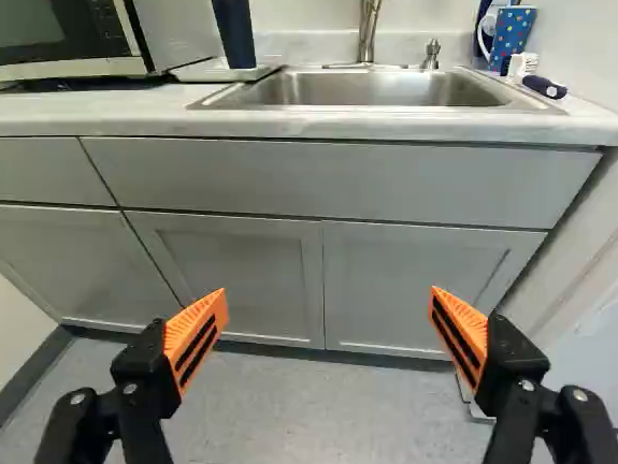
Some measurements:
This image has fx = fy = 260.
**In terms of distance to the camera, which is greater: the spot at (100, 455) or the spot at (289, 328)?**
Of the spot at (100, 455) and the spot at (289, 328), the camera is farther from the spot at (289, 328).

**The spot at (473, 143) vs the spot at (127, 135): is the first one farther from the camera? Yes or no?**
no

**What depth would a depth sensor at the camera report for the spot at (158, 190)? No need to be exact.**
From the viewpoint of this photo, the spot at (158, 190) is 0.55 m away.

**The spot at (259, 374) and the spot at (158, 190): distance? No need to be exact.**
The distance of the spot at (259, 374) from the spot at (158, 190) is about 0.73 m.

